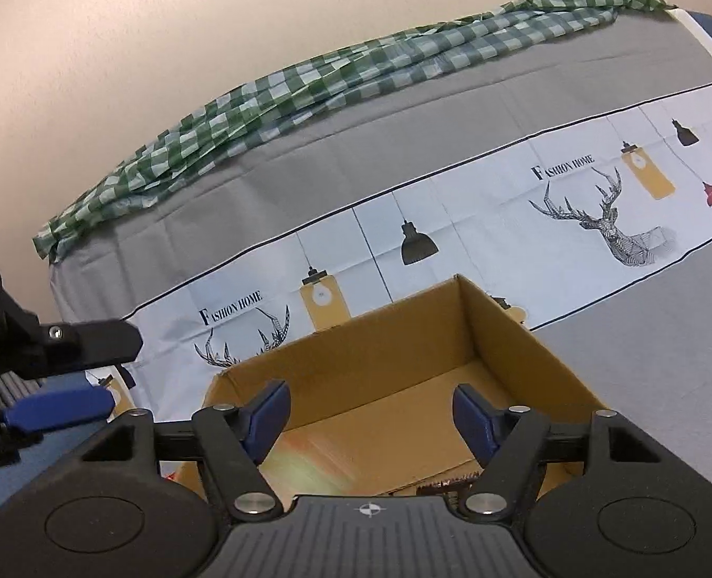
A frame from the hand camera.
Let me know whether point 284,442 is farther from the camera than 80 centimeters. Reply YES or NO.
NO
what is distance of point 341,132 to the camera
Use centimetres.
about 62 centimeters
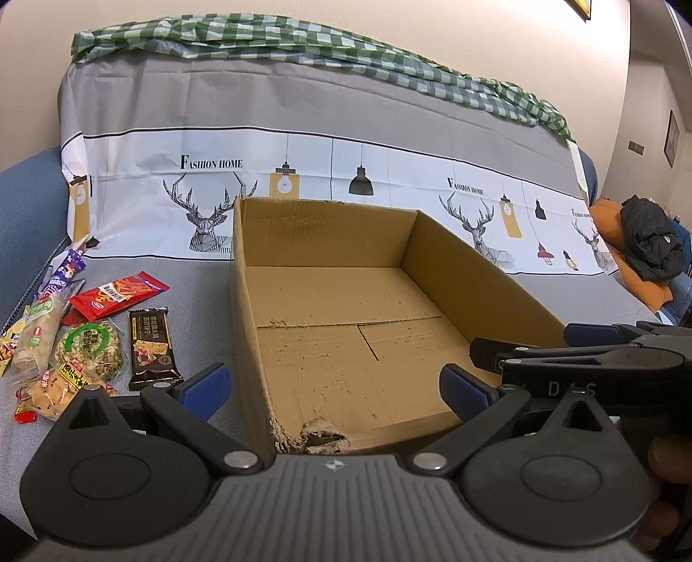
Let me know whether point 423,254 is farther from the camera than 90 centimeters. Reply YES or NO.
NO
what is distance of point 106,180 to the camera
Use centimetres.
about 49 centimeters
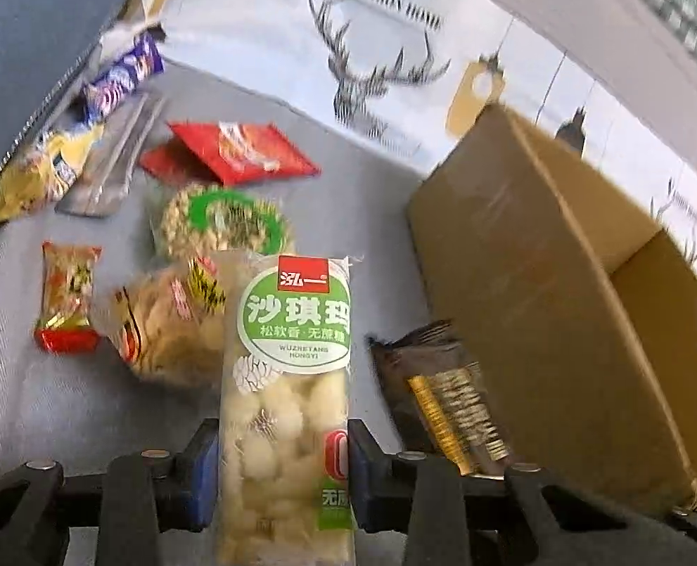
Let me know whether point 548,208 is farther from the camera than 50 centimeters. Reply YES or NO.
NO
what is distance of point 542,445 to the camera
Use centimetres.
about 26 centimeters
